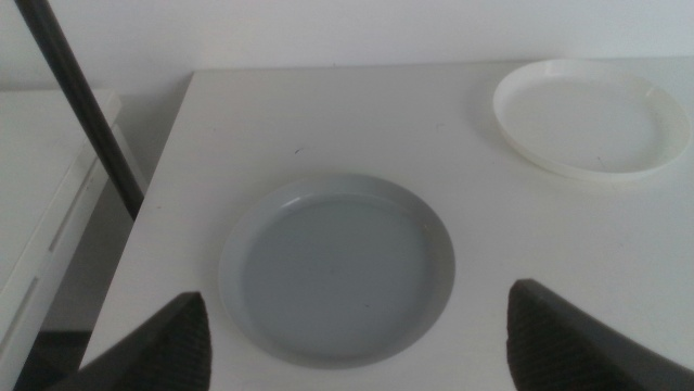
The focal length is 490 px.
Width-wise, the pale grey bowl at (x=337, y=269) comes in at 0.190 meters.
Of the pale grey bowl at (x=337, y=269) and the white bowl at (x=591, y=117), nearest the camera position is the pale grey bowl.
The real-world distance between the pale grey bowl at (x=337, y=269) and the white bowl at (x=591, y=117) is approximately 0.332 meters.
